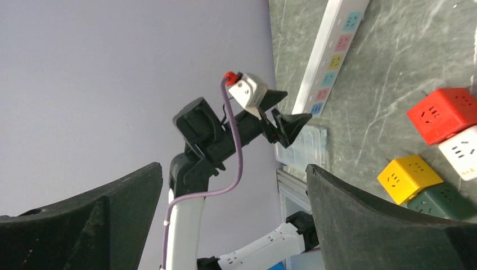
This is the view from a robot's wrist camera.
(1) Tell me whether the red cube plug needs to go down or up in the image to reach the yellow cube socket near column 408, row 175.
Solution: down
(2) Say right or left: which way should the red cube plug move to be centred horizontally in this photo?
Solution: left
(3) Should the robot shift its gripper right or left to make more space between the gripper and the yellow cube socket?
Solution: left
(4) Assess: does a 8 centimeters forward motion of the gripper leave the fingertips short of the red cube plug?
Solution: yes
